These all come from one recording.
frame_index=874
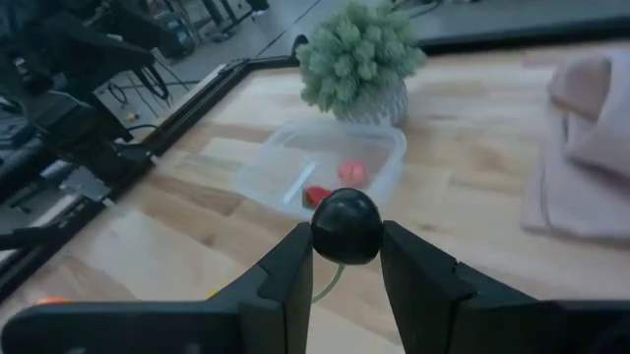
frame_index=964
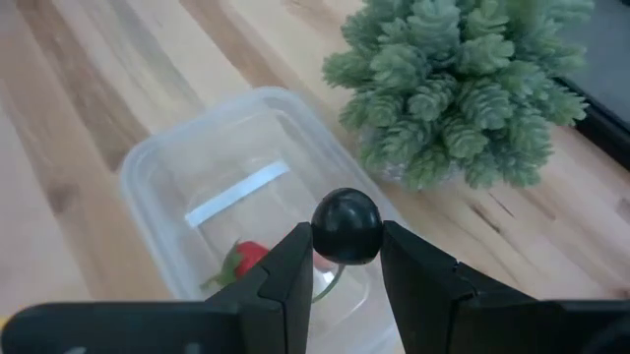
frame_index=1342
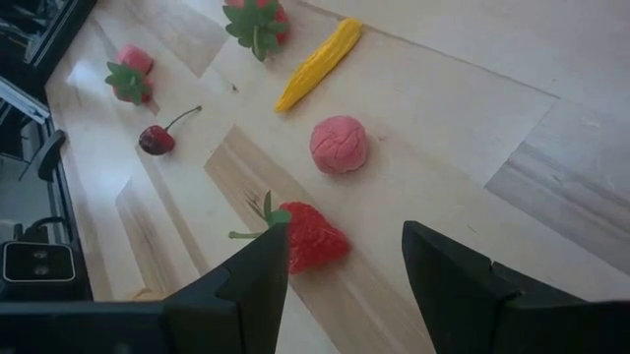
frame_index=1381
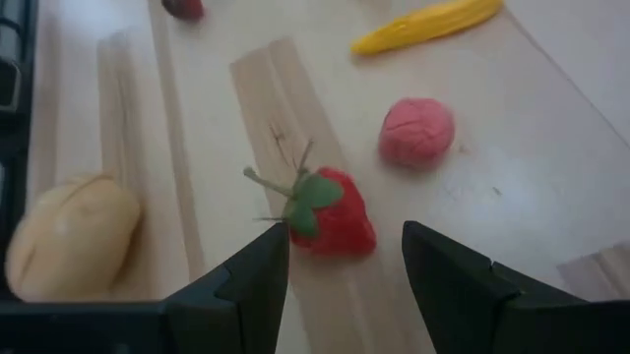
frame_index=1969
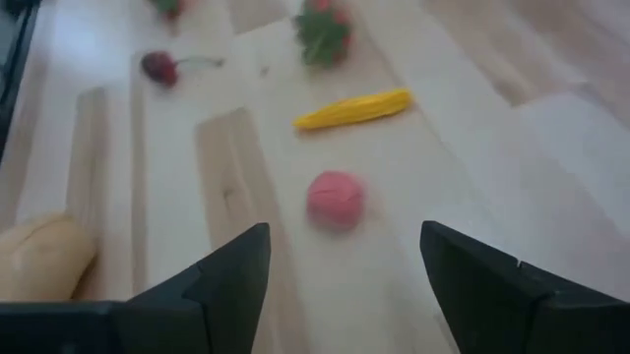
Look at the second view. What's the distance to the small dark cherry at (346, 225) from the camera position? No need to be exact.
approx. 101 millimeters
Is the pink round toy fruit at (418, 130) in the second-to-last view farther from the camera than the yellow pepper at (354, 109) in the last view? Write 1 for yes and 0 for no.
0
